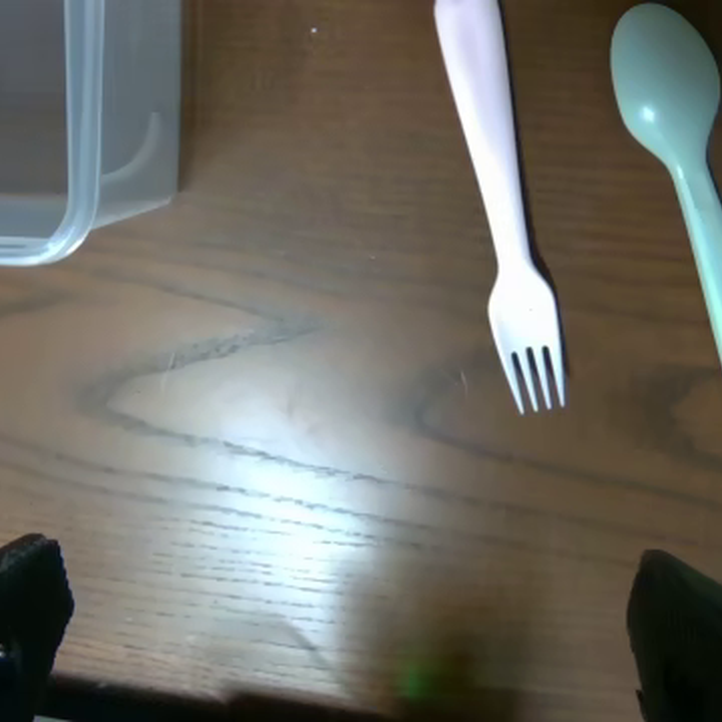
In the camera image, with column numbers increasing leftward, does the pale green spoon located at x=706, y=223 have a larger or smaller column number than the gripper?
smaller
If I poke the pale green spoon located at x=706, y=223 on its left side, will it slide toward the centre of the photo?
no
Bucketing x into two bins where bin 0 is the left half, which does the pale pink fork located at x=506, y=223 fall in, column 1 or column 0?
column 1
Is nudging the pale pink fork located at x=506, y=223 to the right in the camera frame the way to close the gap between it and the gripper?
no
